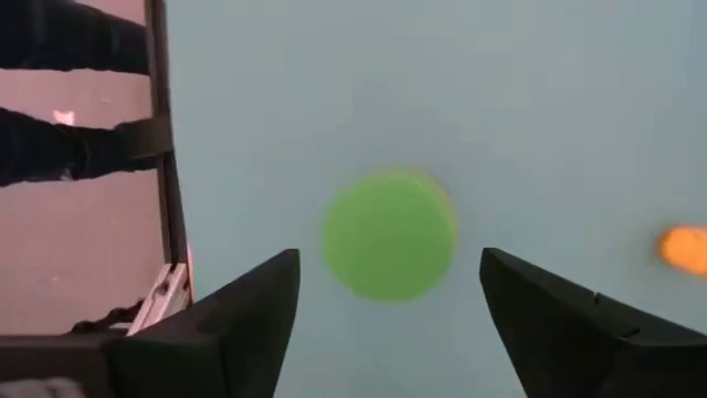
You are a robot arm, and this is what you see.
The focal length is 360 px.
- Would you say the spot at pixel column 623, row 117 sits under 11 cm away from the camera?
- No
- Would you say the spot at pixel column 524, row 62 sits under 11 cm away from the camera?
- No
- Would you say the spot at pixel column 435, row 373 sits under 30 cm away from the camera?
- Yes
